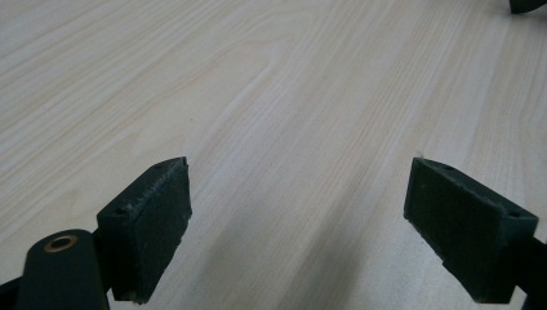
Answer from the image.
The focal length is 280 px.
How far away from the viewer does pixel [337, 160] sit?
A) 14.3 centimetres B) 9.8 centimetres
A)
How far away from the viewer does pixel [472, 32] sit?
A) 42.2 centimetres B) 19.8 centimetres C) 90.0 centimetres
B)
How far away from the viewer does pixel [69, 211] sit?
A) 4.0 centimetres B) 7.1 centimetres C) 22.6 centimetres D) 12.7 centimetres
D)
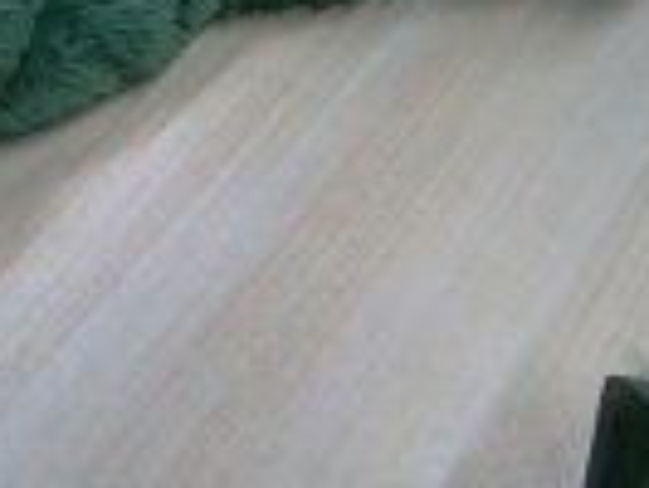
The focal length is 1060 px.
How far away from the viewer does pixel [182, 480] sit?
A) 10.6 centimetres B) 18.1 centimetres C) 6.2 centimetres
A)
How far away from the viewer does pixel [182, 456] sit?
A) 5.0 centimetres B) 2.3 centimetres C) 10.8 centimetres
C)
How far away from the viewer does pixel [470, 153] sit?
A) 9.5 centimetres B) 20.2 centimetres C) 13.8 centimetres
C)
